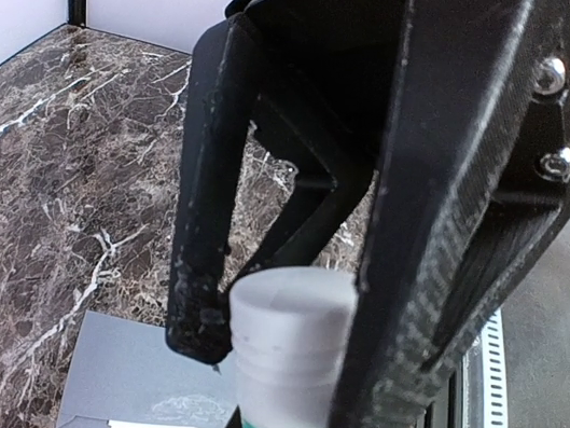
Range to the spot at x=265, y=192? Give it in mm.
433
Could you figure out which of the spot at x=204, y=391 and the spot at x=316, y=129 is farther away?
spot at x=204, y=391
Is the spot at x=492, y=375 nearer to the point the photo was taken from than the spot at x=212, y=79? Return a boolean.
False
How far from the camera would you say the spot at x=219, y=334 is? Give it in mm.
76
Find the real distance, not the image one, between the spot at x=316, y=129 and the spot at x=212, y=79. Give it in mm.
33
